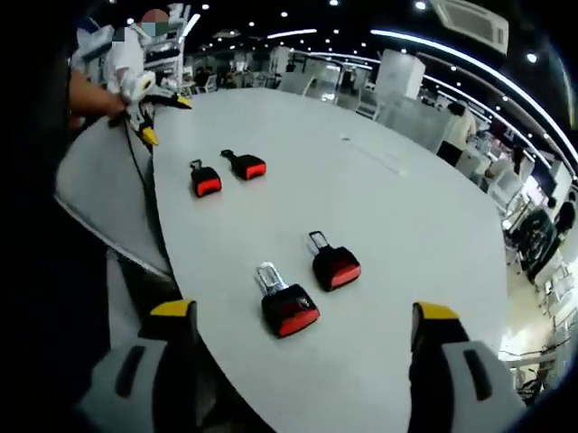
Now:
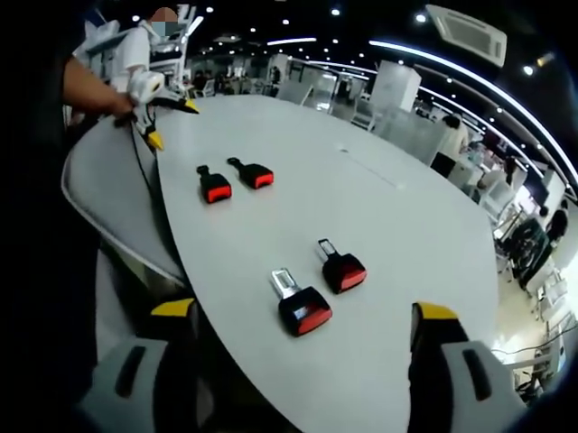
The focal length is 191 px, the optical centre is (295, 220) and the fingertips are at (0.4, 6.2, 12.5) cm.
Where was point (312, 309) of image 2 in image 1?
[297, 309]
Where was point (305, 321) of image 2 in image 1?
[290, 322]
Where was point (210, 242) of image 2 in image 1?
[198, 236]
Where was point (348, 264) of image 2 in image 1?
[340, 259]
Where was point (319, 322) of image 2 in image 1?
[305, 323]
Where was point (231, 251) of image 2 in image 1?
[218, 245]
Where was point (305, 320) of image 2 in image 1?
[290, 321]
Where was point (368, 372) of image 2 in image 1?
[361, 376]
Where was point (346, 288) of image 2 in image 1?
[338, 285]
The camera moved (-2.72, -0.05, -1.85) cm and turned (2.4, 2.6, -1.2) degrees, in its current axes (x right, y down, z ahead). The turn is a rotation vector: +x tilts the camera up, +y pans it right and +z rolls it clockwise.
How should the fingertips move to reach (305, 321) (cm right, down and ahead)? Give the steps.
Same point in image 1: (290, 322)
Lens distortion: too large to triangulate
Estimated depth ~ 18.6 cm
Right of the camera ~ 1.1 cm
Down from the camera ~ 10.9 cm
From the fingertips = (right, down, depth) - fingertips = (1.1, 10.9, 18.6) - (0.4, 6.2, 12.5) = (0.7, 4.7, 6.1) cm
Would closing now pinch that exact spot? no
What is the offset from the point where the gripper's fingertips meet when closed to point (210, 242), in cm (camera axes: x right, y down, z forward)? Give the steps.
Same point in image 1: (198, 236)
Lens distortion: too large to triangulate
Estimated depth ~ 26.5 cm
Right of the camera ~ -12.6 cm
Down from the camera ~ 3.2 cm
From the fingertips = (right, down, depth) - fingertips = (-12.6, 3.2, 26.5) - (0.4, 6.2, 12.5) = (-13.0, -3.0, 14.0) cm
Would closing now pinch that exact spot? no
